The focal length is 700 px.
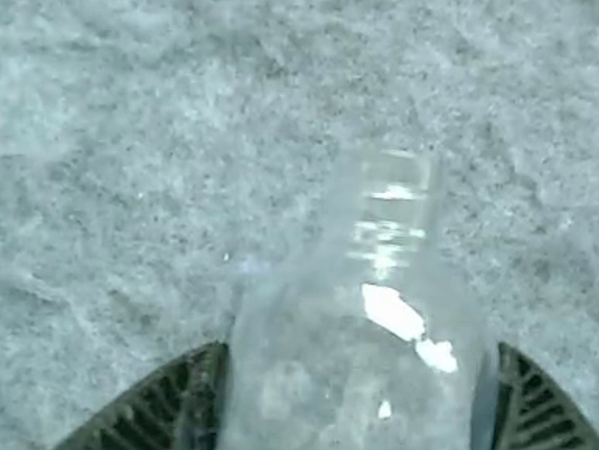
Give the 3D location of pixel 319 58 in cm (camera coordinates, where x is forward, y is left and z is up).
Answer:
(18.2, -0.5, 4.3)

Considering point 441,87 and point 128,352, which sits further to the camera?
point 441,87

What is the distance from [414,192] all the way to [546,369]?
50mm

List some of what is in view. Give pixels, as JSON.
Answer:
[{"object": "uncapped clear bottle", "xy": [380, 259]}]

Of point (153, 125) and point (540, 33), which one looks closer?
point (153, 125)

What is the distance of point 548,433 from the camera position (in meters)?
0.101

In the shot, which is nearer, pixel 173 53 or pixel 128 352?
pixel 128 352

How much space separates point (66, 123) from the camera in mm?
168

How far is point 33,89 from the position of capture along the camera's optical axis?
6.71 inches

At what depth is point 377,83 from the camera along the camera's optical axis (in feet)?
0.596

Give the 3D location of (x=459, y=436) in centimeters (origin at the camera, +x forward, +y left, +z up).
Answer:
(13.1, -3.0, -4.0)

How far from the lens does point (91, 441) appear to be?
0.298ft

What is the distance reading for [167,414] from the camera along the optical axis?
103 mm

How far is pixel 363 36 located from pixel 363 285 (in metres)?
0.077

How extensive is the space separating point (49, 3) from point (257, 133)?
6.4cm

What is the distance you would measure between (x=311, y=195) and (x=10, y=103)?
76 millimetres

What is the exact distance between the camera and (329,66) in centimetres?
18.2

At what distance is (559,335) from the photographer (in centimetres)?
16.2
